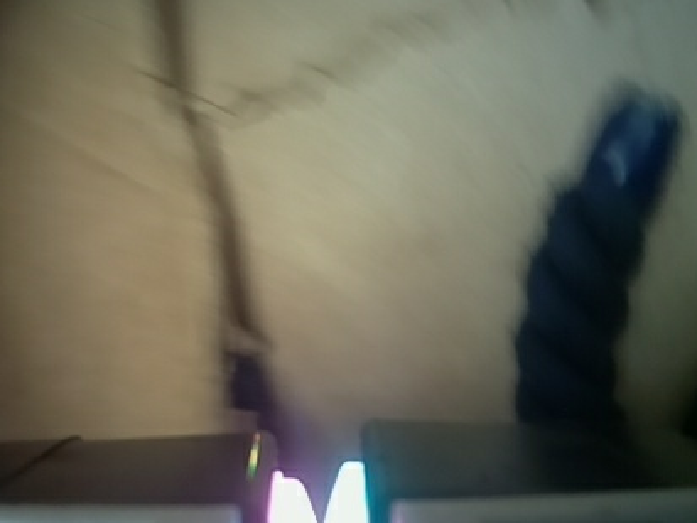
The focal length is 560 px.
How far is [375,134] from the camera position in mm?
106

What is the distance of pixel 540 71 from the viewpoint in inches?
3.85

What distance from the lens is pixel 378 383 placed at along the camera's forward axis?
0.348 feet

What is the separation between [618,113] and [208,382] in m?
0.092

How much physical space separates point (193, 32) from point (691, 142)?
0.095 meters

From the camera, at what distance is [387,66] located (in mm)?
104

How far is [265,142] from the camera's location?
0.111 meters

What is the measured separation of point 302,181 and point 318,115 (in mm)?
13

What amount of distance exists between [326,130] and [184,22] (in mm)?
39

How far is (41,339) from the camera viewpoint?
12.5cm

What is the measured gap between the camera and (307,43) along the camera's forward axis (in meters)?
0.108

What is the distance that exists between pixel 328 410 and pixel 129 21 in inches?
3.69

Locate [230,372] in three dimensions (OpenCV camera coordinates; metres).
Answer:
(-0.024, 0.023, 0.114)

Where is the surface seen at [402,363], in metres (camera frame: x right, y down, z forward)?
(0.010, 0.019, 0.105)

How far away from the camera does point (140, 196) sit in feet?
0.389

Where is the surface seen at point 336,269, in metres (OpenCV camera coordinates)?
(-0.002, 0.001, 0.109)

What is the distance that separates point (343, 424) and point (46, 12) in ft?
0.385

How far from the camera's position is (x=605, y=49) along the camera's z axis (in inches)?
3.74
